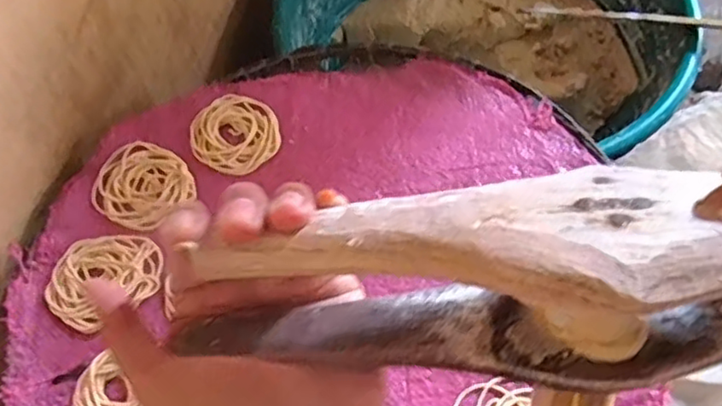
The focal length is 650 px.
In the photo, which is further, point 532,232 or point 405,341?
point 405,341

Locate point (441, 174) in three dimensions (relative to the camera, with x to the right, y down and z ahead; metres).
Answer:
(0.058, -0.021, 0.471)

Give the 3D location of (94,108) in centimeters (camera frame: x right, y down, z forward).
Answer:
(-20.9, -7.4, 51.2)

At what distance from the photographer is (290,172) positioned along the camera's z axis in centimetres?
48.1

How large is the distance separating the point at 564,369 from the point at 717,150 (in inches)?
14.26

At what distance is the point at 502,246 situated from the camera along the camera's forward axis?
217 mm

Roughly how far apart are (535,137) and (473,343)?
0.27m

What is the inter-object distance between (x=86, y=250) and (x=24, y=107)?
0.10 m

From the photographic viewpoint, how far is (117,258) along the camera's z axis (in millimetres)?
447

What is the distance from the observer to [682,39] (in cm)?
66.8

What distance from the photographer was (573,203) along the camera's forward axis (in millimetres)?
227

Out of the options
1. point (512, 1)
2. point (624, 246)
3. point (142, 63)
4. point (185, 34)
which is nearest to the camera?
point (624, 246)

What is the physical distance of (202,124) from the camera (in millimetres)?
499

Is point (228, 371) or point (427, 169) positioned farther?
point (427, 169)

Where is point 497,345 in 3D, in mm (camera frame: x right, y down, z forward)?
(52, 55, 251)

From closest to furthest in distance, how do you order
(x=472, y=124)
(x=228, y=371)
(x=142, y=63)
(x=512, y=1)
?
(x=228, y=371) < (x=472, y=124) < (x=142, y=63) < (x=512, y=1)

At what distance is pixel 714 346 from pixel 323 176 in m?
0.29

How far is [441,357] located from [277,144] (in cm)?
28.3

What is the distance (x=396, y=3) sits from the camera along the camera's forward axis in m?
0.84

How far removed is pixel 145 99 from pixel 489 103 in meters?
0.30

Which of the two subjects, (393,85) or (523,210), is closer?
(523,210)

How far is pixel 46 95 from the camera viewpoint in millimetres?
456

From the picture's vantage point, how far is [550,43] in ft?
2.50
